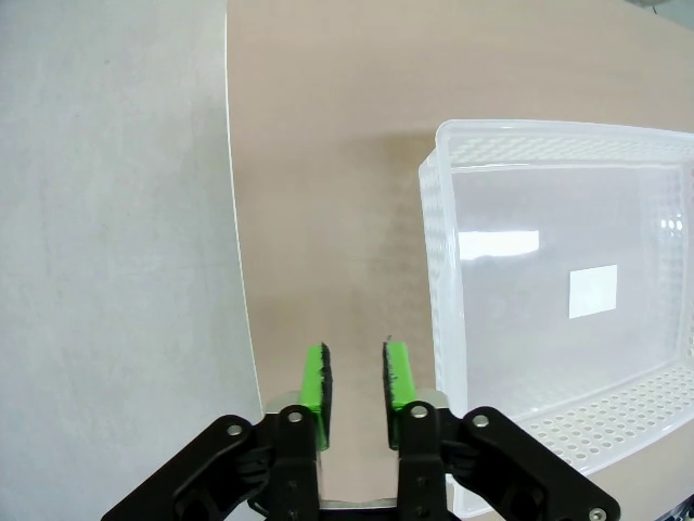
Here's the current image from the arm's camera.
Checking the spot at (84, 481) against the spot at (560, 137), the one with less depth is the spot at (560, 137).
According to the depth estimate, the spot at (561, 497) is 3.0 in from the camera.
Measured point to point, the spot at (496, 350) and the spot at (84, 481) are 64.3 in apart.
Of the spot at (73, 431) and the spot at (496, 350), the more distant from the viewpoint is the spot at (73, 431).
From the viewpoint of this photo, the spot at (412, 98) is 9.1 in away.
